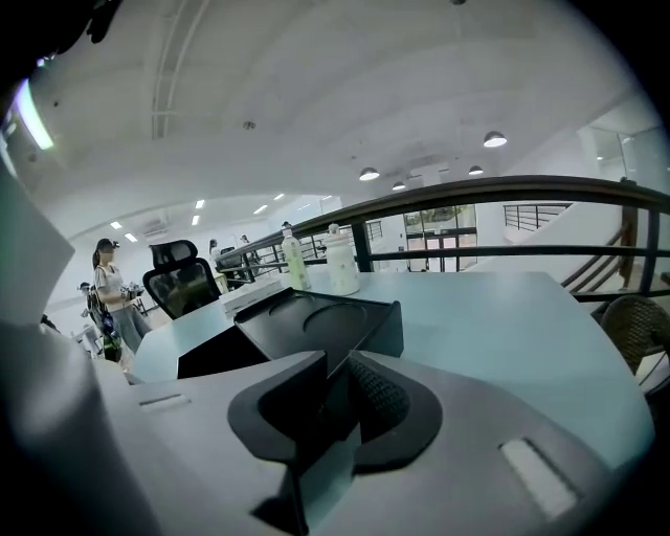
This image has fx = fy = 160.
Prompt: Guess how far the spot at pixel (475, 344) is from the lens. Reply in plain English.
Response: It's about 0.6 ft away.

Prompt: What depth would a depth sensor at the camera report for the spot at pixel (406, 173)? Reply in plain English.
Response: Its depth is about 15.5 ft.

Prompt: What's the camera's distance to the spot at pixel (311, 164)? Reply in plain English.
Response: Approximately 12.2 ft.

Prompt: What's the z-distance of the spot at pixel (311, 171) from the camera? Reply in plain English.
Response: Approximately 12.3 ft.

